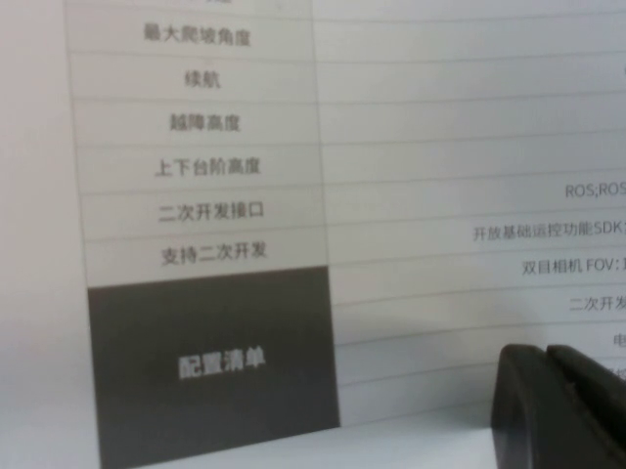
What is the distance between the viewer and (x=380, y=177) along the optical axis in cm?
13.8

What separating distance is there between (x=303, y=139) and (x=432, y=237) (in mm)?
37

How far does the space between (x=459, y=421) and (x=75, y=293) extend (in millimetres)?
89

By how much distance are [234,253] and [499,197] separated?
2.46 inches

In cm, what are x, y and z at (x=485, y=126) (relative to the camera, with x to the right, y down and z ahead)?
(4.1, -2.7, 13.7)

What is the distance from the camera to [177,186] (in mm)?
128

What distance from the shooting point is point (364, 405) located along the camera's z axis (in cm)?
13.2

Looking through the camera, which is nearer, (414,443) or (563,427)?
(563,427)

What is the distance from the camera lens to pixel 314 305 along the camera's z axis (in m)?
0.130

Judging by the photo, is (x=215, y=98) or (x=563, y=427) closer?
(x=563, y=427)

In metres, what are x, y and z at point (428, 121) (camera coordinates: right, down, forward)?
(0.028, -0.028, 0.137)

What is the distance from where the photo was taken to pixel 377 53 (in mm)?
137

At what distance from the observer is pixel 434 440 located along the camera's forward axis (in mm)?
137

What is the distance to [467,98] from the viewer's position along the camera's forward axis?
13.7 cm

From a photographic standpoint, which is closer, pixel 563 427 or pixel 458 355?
pixel 563 427

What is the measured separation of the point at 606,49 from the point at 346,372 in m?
0.098

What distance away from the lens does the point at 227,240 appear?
13.0 centimetres
